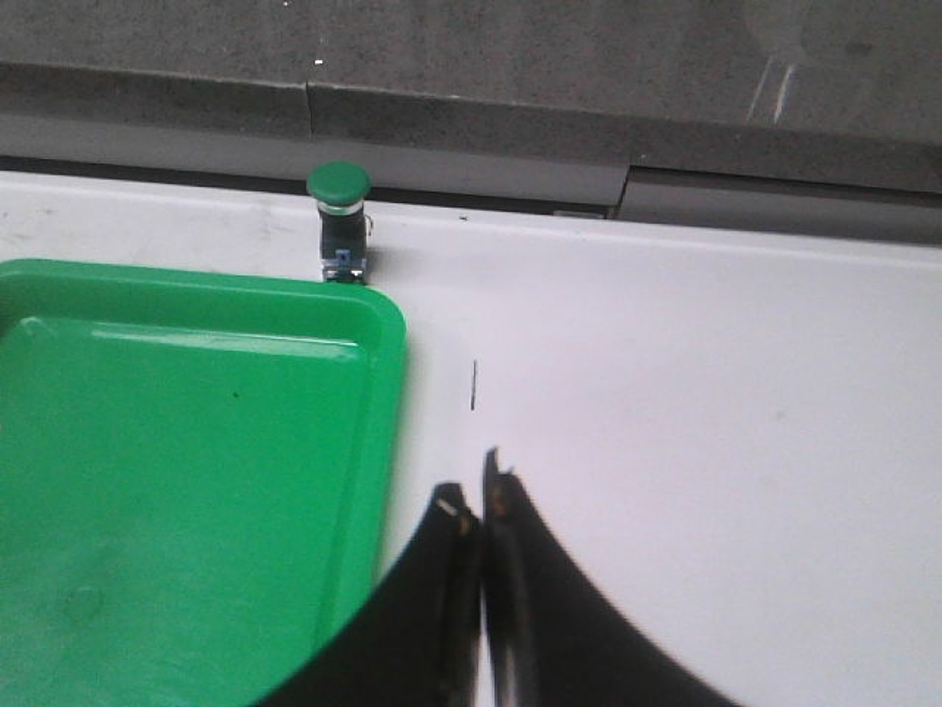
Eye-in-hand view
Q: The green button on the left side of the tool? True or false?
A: true
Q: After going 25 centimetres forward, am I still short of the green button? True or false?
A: true
